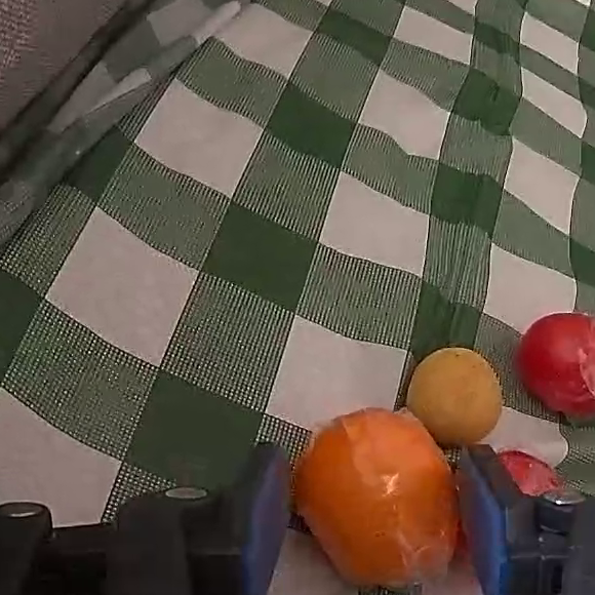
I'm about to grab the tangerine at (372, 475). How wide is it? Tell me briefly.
It measures about 0.033 m.

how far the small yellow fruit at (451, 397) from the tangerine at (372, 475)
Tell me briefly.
Straight line: 0.047 m.

